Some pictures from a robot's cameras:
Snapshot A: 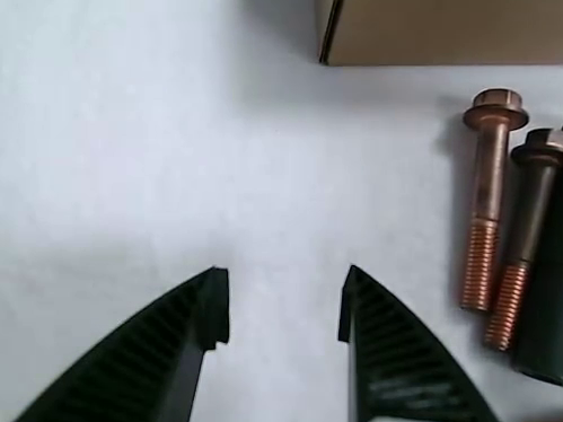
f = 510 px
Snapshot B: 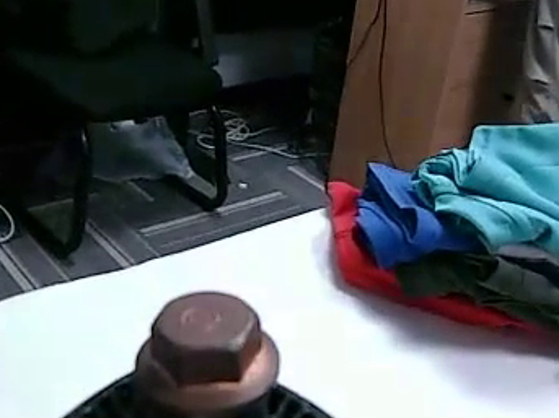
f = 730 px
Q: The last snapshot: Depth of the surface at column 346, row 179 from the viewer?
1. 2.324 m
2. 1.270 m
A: 1
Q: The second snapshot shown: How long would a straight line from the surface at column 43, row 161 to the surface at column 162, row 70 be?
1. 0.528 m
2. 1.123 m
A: 1
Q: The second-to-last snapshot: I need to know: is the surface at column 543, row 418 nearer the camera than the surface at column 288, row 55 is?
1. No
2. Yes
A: 2
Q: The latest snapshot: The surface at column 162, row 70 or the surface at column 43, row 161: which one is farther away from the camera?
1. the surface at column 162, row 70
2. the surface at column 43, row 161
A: 2
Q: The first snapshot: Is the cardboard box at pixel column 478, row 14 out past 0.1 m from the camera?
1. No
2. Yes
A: 2
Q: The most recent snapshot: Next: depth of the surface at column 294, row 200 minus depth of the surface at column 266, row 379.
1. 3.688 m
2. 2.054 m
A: 2
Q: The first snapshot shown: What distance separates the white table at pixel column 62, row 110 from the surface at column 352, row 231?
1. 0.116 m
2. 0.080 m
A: 1
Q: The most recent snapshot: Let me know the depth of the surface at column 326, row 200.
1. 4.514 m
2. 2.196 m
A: 2
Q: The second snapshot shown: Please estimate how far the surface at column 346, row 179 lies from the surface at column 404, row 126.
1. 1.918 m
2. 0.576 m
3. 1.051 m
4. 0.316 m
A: 4
